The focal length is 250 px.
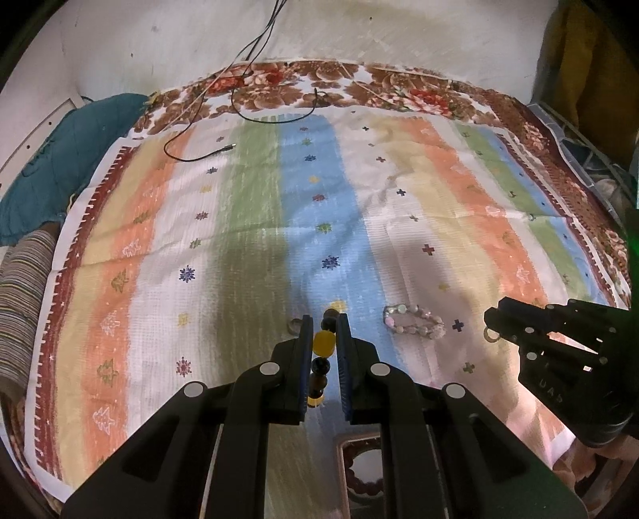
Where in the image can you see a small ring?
[492, 336]

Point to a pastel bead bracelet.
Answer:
(413, 321)

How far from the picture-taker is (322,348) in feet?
0.388

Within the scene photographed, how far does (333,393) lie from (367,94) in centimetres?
76.5

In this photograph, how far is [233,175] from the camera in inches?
15.72

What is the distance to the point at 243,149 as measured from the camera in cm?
44.3

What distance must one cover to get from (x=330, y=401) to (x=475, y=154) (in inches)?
25.43

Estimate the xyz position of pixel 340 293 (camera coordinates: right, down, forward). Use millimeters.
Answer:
(20, 36, 290)

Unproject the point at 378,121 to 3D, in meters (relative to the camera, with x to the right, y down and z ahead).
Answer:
(0.138, -0.357, 0.536)

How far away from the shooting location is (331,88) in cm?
61.4

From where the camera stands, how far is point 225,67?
60.2 cm

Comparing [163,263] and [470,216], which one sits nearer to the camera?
[163,263]

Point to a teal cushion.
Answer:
(60, 160)

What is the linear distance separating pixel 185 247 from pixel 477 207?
49.9 cm

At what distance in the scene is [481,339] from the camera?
25.8 centimetres

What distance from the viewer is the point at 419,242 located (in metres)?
0.333

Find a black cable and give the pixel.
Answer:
[208, 154]

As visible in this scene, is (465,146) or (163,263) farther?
(465,146)

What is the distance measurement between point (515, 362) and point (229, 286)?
389 millimetres

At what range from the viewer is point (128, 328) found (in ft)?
0.776
